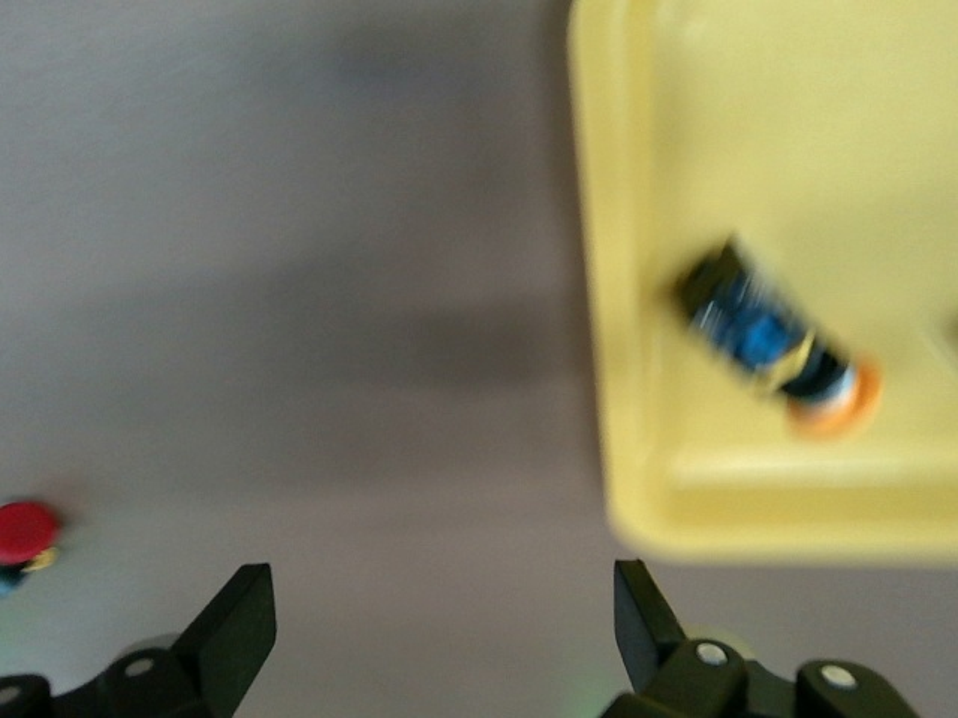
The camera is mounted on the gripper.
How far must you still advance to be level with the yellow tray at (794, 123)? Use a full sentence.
Looking down the gripper's axis, the fingertips are behind the yellow tray by 4.6 centimeters.
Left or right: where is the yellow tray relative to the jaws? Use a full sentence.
To line up with the yellow tray, the gripper must shift right.
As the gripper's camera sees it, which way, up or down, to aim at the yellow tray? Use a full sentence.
To line up on the yellow tray, the camera view shows the gripper should go up.
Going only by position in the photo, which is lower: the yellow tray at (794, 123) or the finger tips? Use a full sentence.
The finger tips are lower in the photo.
